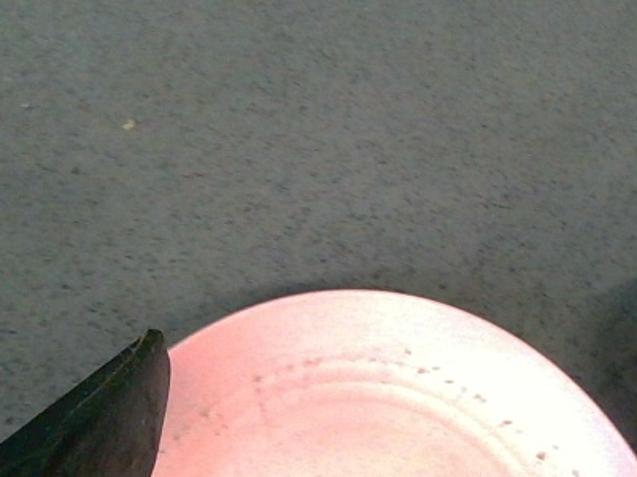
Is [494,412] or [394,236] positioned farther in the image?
[394,236]

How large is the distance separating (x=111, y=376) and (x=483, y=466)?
0.675 ft

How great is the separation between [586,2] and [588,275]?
246mm

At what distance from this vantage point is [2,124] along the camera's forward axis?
0.352m

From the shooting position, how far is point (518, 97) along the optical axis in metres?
0.389

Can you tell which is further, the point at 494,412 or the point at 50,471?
the point at 494,412

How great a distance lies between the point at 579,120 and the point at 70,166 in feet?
0.969

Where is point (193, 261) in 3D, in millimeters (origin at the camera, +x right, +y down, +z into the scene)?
(-59, 11, 307)

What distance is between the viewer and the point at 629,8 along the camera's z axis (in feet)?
1.481

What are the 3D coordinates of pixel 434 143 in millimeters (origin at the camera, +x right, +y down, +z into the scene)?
(67, -55, 362)

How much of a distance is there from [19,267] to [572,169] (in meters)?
0.295

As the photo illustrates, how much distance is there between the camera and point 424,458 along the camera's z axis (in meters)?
0.257

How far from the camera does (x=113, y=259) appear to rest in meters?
0.306

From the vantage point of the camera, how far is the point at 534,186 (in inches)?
13.70

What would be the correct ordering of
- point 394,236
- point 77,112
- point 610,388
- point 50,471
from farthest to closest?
point 77,112
point 394,236
point 610,388
point 50,471

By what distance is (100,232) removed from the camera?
31.4 centimetres

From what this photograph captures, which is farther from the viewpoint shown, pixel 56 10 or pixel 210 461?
pixel 56 10

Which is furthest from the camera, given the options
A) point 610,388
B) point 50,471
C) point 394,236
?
point 394,236

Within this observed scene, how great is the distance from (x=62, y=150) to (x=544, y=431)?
0.901 feet

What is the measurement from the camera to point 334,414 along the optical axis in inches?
10.42

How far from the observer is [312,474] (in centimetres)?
25.1

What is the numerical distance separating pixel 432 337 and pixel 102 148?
0.203 m

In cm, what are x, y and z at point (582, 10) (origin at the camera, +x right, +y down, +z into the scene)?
(19.3, -16.7, 44.7)
